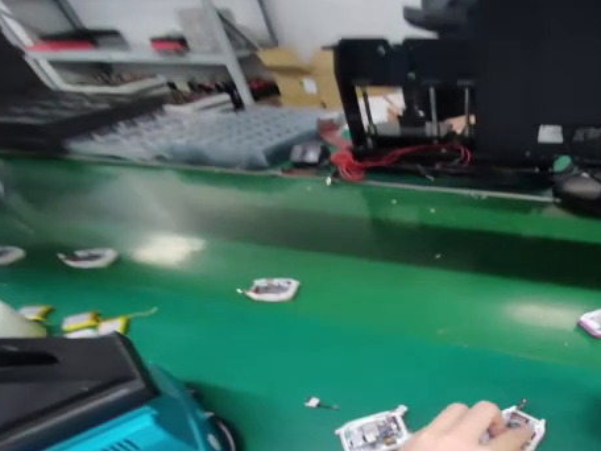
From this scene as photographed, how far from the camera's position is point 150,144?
103.3cm

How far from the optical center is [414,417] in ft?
0.887

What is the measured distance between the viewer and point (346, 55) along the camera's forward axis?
0.695m

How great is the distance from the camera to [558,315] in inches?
13.72

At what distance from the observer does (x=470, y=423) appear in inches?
8.17

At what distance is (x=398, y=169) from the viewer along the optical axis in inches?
28.20
